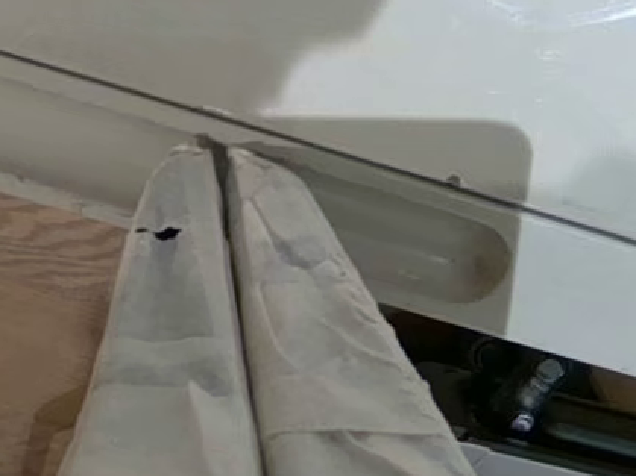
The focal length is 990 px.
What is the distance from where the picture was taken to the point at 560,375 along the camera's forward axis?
64.3 centimetres

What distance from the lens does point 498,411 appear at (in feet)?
2.077

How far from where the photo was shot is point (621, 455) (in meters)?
0.647

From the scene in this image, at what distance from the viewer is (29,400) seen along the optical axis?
2.871ft

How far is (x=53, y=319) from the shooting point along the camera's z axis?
2.739 feet

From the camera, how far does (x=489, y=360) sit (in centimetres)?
67.0

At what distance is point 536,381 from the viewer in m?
0.641

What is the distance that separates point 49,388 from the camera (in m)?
0.868
